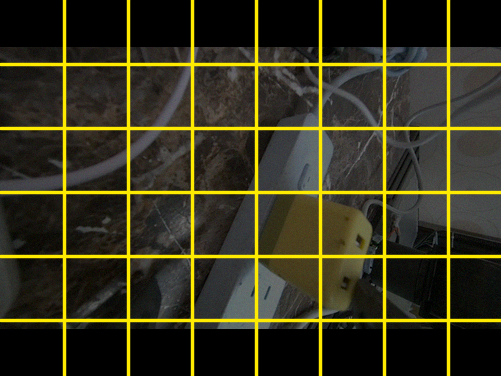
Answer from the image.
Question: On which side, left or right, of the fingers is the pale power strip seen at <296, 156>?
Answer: Should be right.

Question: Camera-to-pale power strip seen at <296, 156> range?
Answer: Estimated at 12.5 centimetres.

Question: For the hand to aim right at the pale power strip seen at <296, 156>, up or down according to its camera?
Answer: Head up to aim at the pale power strip seen at <296, 156>.

